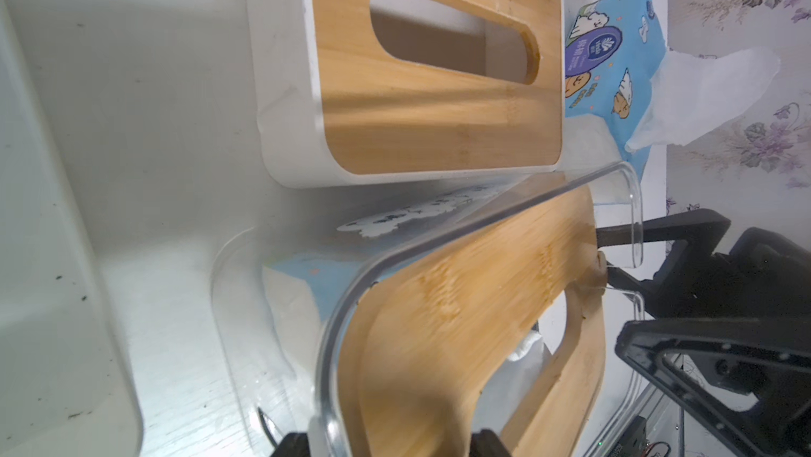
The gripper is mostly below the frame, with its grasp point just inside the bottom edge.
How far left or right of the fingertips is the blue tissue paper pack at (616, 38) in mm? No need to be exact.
Lining my fingers up with the blue tissue paper pack at (616, 38) takes a sideways move of 175 mm right.

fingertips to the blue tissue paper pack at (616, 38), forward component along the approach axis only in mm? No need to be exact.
The gripper's remaining advance to be level with the blue tissue paper pack at (616, 38) is 257 mm.

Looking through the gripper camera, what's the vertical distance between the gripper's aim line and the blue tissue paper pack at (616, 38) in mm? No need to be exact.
Looking through the wrist camera, the vertical separation between the gripper's forward line and the blue tissue paper pack at (616, 38) is 94 mm up.

